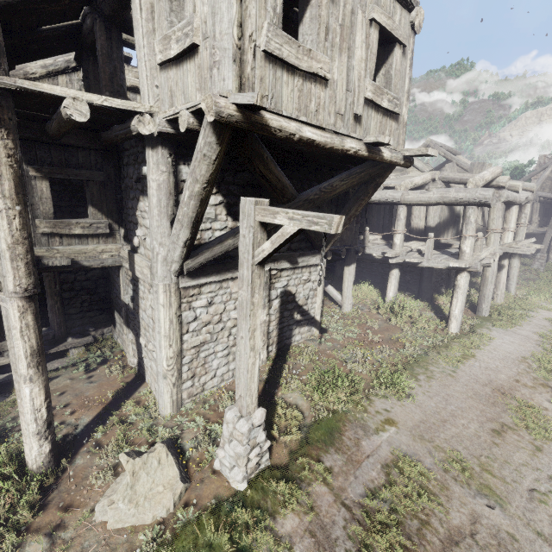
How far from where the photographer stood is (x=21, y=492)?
4.78 meters

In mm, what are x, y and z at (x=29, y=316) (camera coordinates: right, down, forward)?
(-3914, 637, 4387)

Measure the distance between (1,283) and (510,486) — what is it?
28.9 feet

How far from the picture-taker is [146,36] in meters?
4.50

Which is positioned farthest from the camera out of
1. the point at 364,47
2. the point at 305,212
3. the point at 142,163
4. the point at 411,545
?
the point at 142,163

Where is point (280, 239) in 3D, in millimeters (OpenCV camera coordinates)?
(61, -468, 3527)

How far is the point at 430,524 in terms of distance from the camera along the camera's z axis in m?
4.07

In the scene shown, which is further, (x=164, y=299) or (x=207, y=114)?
(x=164, y=299)

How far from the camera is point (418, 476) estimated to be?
4.67 meters

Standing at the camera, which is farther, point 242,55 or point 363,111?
point 363,111

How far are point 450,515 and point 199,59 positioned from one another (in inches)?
297

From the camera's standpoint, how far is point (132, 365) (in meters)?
8.12

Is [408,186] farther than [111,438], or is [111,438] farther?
[408,186]

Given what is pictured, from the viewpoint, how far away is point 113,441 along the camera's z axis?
18.4 ft

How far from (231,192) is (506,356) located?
8.95m

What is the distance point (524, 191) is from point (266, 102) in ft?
48.2

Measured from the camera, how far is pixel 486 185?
1069 cm

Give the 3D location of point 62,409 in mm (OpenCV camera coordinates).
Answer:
(-5245, 3274, 6781)

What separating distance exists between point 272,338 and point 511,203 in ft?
36.8

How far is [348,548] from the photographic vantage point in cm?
378

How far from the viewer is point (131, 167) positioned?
6020 mm

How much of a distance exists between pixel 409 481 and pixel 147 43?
8.48 m

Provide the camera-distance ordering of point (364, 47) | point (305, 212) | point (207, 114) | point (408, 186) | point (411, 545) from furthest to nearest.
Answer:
point (408, 186) → point (364, 47) → point (411, 545) → point (207, 114) → point (305, 212)
